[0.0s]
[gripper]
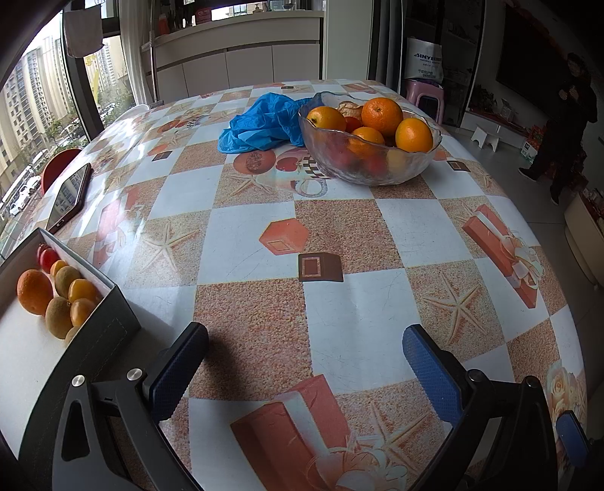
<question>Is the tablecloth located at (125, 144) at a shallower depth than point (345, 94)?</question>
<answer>yes</answer>
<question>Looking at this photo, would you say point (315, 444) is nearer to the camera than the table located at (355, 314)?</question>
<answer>yes</answer>
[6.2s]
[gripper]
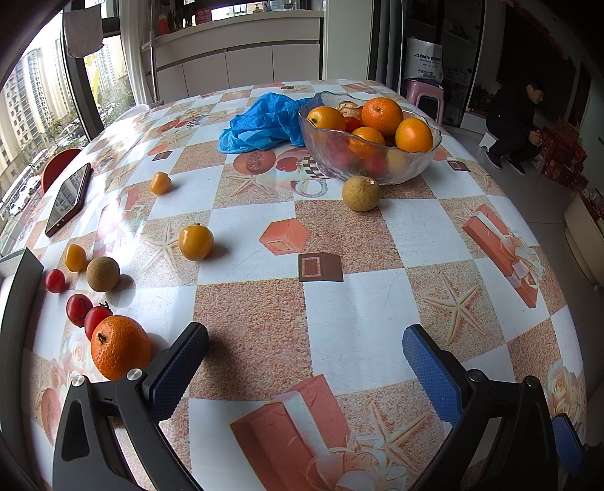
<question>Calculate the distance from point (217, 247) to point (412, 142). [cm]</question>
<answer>17.2</answer>
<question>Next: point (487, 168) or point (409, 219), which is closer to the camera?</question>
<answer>point (409, 219)</answer>
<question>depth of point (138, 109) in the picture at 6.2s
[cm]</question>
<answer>80.6</answer>
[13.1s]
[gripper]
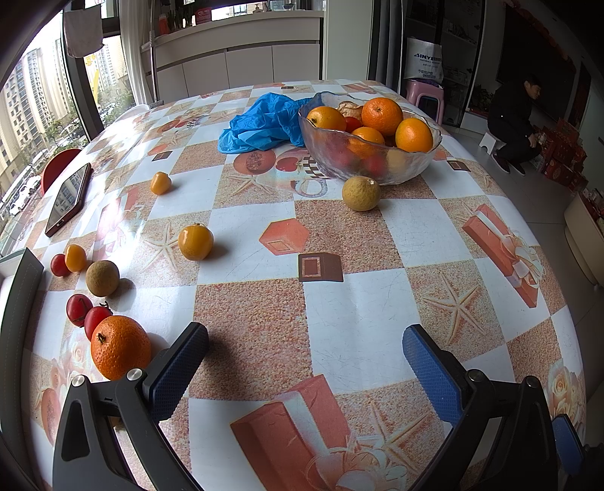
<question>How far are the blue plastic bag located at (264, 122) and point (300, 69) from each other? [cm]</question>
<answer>138.0</answer>
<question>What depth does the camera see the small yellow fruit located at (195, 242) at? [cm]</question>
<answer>13.1</answer>
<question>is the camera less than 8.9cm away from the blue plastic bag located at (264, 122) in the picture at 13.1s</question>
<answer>no</answer>
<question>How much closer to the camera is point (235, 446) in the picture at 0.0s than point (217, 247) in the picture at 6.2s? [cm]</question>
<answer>7.0</answer>
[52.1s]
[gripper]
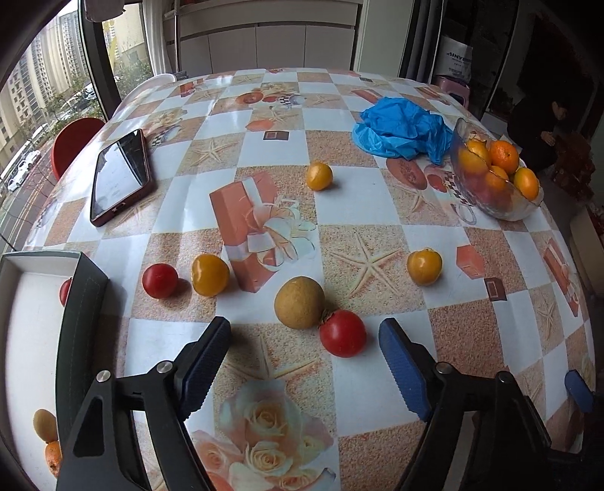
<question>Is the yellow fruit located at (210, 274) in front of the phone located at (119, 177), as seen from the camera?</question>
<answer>yes</answer>
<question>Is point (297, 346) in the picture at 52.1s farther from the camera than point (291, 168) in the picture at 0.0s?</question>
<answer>no</answer>
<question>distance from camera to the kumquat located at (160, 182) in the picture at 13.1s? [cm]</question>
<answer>18.0</answer>
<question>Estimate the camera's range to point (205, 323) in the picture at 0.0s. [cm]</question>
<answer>11.9</answer>
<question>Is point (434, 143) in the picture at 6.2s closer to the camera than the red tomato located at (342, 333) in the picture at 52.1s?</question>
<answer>no</answer>
